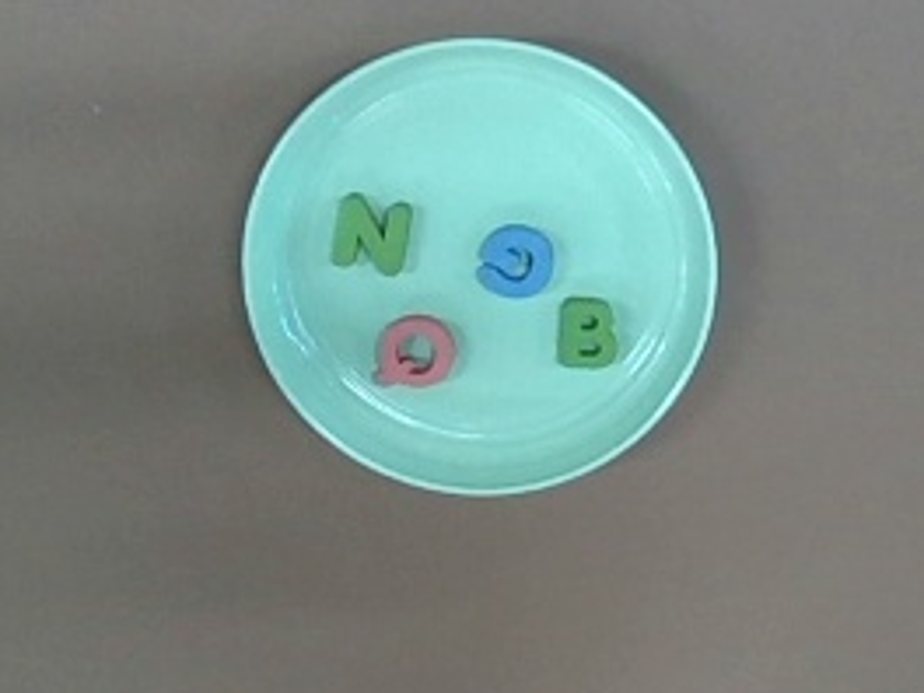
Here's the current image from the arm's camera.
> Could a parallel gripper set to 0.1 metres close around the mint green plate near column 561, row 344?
No.
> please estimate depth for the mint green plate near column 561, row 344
~59.2 centimetres.
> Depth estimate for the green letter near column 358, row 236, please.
~58.0 centimetres.
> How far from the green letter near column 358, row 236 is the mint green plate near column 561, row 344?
~9.9 centimetres.
